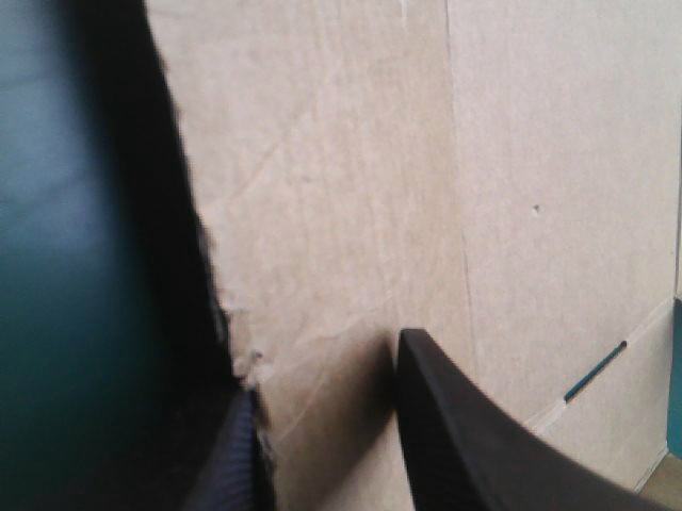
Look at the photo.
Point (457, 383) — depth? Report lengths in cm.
9.0 cm.
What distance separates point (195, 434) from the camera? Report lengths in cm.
7.7 cm.
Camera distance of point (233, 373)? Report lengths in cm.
9.5 cm.
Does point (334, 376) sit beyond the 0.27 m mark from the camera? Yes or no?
No.
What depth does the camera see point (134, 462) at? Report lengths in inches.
2.8 in.
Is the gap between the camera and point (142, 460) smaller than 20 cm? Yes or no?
Yes.
